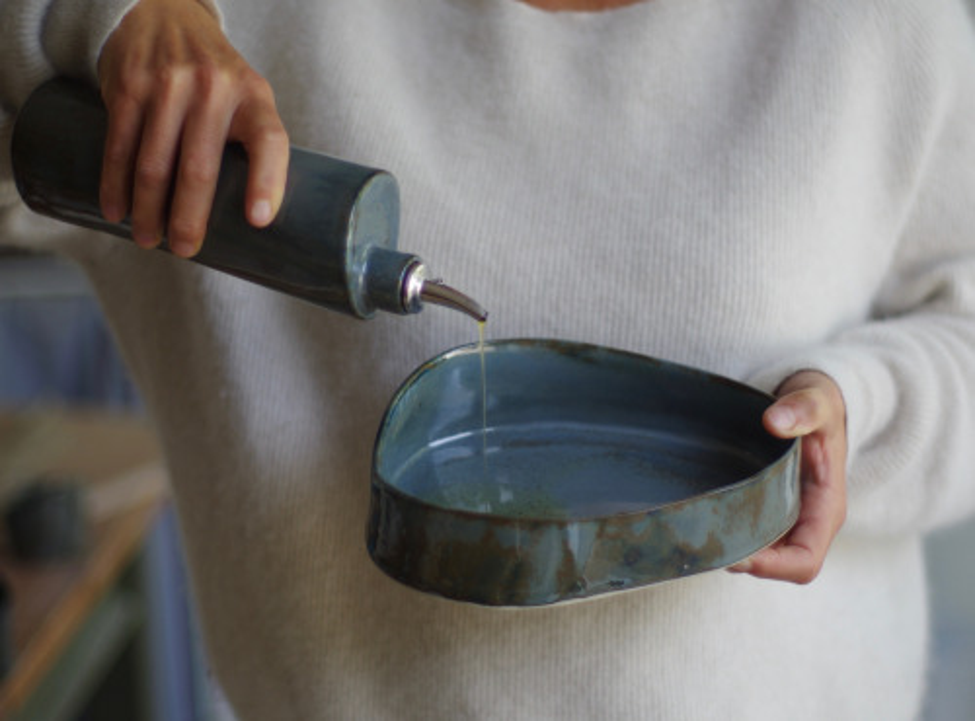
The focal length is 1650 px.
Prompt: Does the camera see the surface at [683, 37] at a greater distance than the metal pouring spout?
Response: yep

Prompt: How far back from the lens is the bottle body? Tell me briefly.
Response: The bottle body sits about 758 mm away.

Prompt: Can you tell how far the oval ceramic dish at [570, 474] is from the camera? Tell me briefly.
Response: Somewhere near 817 mm.

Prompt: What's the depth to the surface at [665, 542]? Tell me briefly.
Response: Depth: 691 mm.

